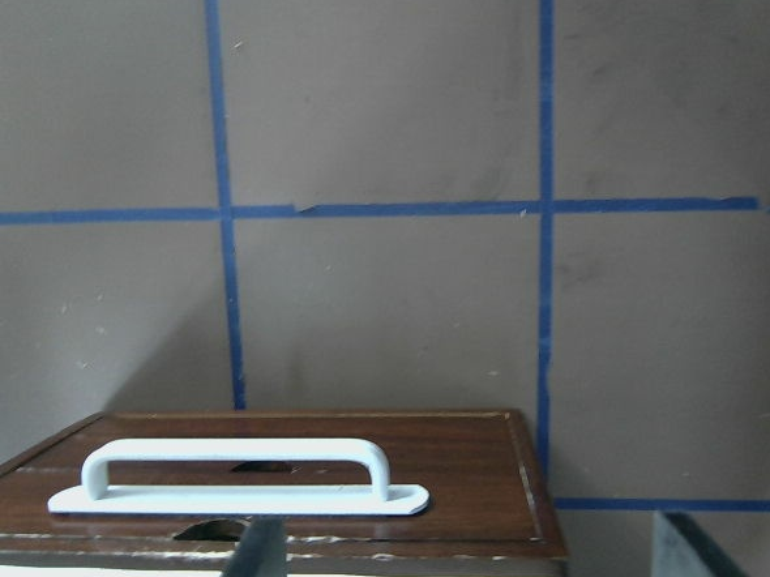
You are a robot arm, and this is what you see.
How far must the end effector move forward until its tips are level with the drawer handle at (94, 496)?
Around 16.3 centimetres.
How far do I need to slide sideways to line up with the drawer handle at (94, 496)?
19.2 centimetres left.
